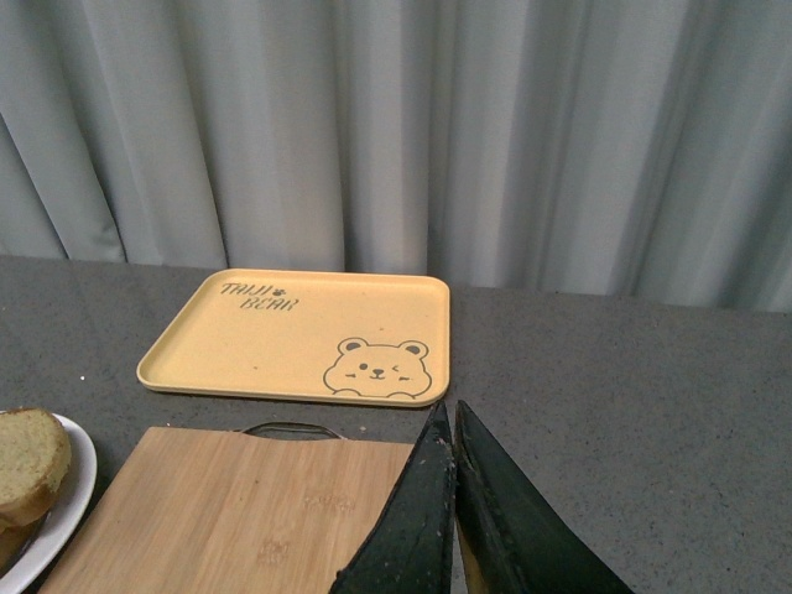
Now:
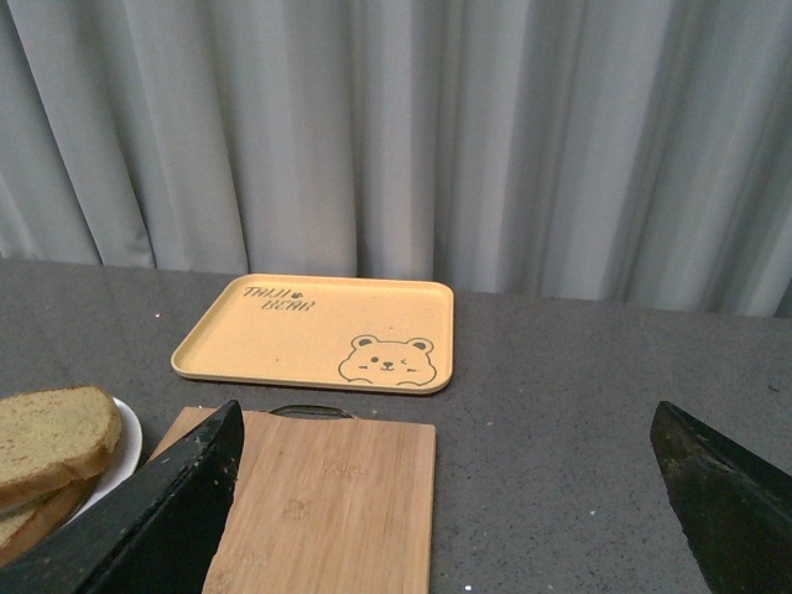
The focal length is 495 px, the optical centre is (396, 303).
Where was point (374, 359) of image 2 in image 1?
[363, 366]
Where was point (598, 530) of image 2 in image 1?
[616, 570]
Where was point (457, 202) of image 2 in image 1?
[453, 189]
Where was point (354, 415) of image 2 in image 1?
[340, 433]
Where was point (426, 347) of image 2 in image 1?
[420, 351]
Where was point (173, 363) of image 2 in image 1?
[139, 374]
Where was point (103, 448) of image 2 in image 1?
[44, 488]
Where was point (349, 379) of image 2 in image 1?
[335, 390]
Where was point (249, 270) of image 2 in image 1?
[227, 264]
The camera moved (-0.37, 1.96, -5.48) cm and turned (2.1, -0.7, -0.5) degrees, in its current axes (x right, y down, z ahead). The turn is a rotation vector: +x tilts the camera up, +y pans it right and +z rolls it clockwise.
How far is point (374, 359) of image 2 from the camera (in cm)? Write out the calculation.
Same point in image 1: (363, 366)
Lens distortion: small
Corrected for the turn = (363, 366) rotated by (-2.1, 0.7, 0.5) degrees = (368, 384)
Parallax in y = 384 - 359 = 25 px
Pixels from centre = 384 - 303 = 81 px
Depth = (focal length * move down - pixels from centre * move ahead) / parallax = (495 * 1.96 - 81 * (-5.48)) / 25 = (970.2 - (-443.88)) / 25 = 1414.08 / 25 = 56.6 cm
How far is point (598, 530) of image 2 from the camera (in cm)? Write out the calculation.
Same point in image 1: (616, 570)
Lens distortion: small
Corrected for the turn = (616, 570) rotated by (-2.1, 0.7, 0.5) degrees = (626, 597)
Parallax in y = 597 - 530 = 67 px
Pixels from centre = 597 - 303 = 294 px
Depth = (focal length * move down - pixels from centre * move ahead) / parallax = (495 * 1.96 - 294 * (-5.48)) / 67 = (970.2 - (-1611.12)) / 67 = 2581.32 / 67 = 38.5 cm
